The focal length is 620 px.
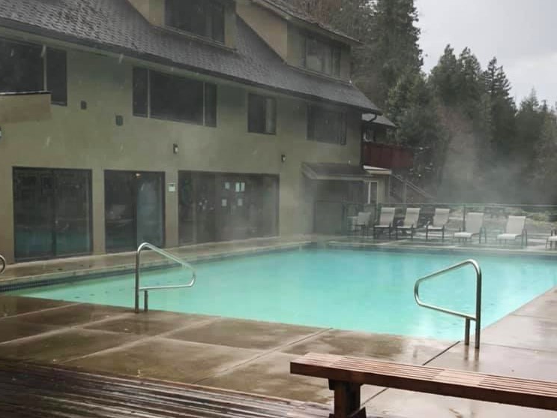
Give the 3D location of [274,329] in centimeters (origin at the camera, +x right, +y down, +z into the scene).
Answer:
(-4, 133, 692)

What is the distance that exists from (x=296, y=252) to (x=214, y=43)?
22.3 feet

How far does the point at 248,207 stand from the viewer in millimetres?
19713

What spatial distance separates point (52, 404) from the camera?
4.13m

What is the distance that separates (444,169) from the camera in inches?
1541

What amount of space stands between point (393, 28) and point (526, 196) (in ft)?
54.4

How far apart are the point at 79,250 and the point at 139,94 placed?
4.09 m

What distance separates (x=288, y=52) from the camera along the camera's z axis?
22181mm

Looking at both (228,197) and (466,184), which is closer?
(228,197)

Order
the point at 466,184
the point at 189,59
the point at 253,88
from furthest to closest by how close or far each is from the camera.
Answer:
the point at 466,184, the point at 253,88, the point at 189,59

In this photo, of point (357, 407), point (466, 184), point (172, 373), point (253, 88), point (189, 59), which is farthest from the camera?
point (466, 184)

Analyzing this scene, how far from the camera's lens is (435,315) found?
10353mm

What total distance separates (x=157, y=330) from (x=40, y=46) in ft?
26.7

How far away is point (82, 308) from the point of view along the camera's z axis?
792cm

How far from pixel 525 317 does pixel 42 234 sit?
944 cm

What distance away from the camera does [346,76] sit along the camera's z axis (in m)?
25.9

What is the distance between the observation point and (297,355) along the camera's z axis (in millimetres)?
5767

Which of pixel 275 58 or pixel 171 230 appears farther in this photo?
pixel 275 58

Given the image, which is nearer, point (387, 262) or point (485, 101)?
point (387, 262)

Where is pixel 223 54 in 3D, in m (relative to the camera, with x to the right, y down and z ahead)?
(-1.66, -4.67, 18.77)

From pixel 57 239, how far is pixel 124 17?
20.6 ft

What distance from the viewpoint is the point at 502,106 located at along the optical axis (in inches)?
1847

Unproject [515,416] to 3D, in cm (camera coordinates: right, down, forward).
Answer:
(160, 139, 425)
